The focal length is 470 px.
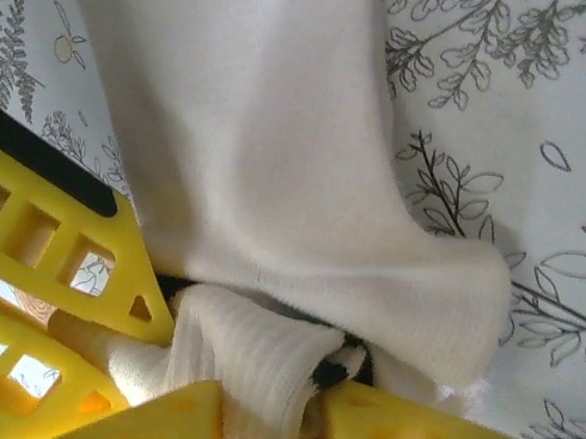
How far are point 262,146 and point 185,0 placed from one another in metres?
0.041

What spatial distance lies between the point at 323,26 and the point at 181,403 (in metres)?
0.073

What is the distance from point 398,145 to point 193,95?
0.051 m

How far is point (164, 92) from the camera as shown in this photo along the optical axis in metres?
0.117

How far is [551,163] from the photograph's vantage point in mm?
77

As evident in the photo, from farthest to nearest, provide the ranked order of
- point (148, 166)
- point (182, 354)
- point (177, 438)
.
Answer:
point (148, 166) → point (182, 354) → point (177, 438)

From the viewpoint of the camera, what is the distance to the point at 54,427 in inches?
3.48

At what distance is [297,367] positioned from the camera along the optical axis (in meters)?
0.077

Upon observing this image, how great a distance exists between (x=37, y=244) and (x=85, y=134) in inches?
2.30

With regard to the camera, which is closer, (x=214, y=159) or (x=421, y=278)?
(x=421, y=278)

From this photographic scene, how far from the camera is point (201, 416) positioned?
73 millimetres

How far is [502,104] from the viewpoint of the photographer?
0.079 meters

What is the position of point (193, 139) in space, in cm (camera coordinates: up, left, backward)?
(1.9, 2.4, -11.2)

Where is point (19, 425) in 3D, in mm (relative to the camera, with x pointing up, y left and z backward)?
(-39, 51, -84)

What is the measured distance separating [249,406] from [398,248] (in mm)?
38

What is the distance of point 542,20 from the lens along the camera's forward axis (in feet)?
0.241

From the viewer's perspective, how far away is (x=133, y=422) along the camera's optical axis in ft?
0.233

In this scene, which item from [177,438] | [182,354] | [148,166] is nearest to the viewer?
[177,438]

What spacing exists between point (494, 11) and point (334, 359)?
64 millimetres

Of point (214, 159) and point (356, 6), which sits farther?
point (214, 159)

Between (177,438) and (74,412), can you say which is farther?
(74,412)

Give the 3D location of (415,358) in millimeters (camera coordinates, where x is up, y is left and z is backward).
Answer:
(-24, -21, -82)

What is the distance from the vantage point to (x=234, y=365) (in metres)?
0.082
